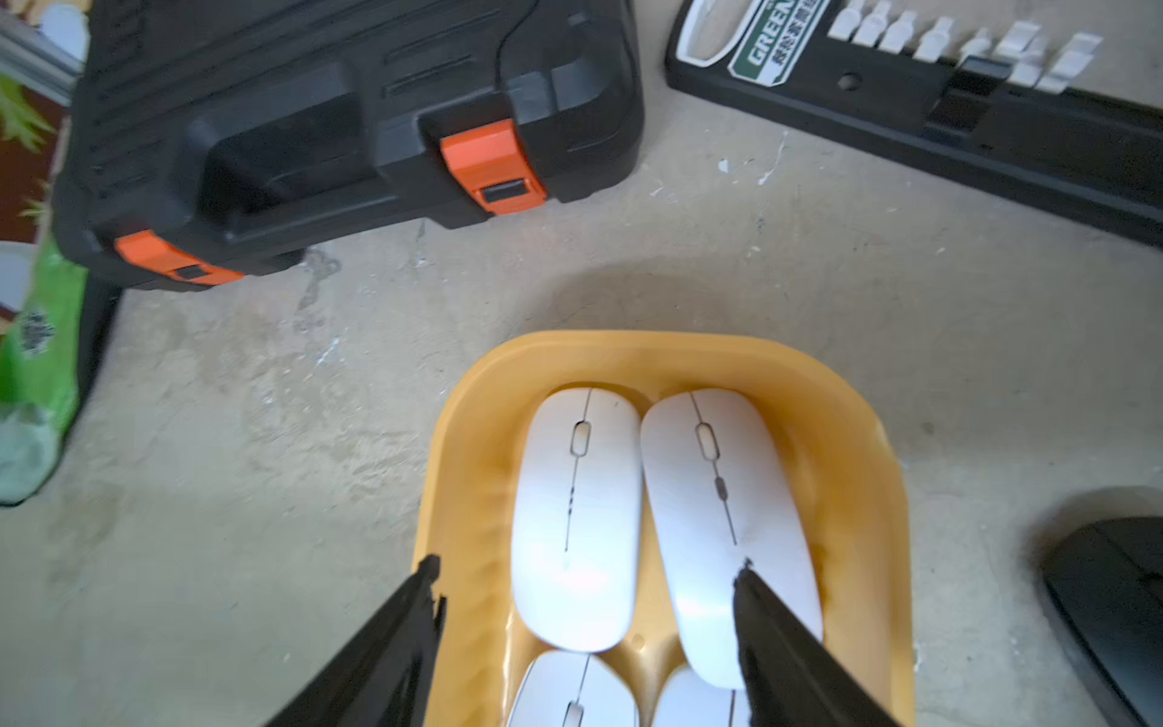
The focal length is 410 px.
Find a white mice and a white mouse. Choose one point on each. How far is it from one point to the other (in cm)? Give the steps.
White mice: at (716, 486), depth ≈ 16.6 cm
White mouse: at (571, 690), depth ≈ 17.5 cm
Offset across the image ≈ 10.3 cm
Depth offset = 17.5 − 16.6 = 0.9 cm
Distance = √(offset across the image² + depth offset²) = √(10.3² + 0.9²) = 10.3 cm
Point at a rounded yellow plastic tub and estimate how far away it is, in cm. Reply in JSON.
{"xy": [825, 428], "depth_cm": 15.0}
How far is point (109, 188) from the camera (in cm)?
23.4
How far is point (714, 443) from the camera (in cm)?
17.2
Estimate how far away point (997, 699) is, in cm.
15.5
